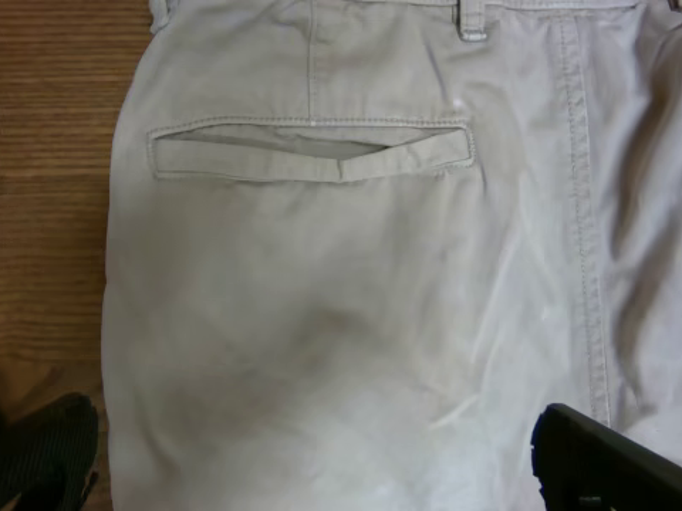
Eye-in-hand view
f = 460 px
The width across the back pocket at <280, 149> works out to 3 cm.
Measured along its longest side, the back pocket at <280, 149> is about 16 cm.
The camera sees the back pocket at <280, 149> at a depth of 22 cm.
